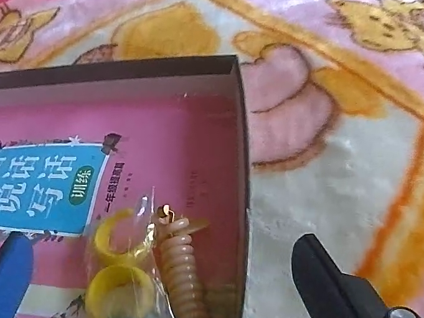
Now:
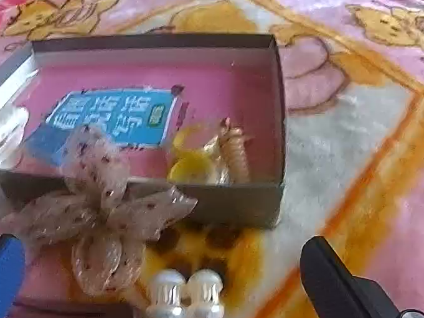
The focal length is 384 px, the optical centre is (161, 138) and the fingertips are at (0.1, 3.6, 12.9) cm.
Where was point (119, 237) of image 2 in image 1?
out of view
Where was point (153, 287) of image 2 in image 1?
out of view
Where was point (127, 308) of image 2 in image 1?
out of view
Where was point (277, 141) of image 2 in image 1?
[240, 230]
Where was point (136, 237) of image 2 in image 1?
out of view
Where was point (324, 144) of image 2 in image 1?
[308, 219]
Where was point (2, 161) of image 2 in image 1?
out of view
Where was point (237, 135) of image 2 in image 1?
[181, 230]
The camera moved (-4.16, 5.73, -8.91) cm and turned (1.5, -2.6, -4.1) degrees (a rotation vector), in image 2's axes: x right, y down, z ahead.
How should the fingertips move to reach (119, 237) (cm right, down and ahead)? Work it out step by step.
In image 1: out of view, so can't triangulate
Depth by eye ≈ 22.9 cm
Right of the camera ≈ -2.6 cm
Down from the camera ≈ 6.1 cm
From the fingertips = (right, down, depth) - fingertips = (-2.6, 6.1, 22.9) - (0.1, 3.6, 12.9) = (-2.7, 2.5, 10.0) cm
Between the fingers? no
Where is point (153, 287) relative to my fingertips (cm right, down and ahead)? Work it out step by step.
In image 1: out of view, so can't triangulate
Depth by eye ≈ 20.4 cm
Right of the camera ≈ -0.5 cm
Down from the camera ≈ 8.3 cm
From the fingertips = (right, down, depth) - fingertips = (-0.5, 8.3, 20.4) - (0.1, 3.6, 12.9) = (-0.6, 4.7, 7.5) cm
Between the fingers? no
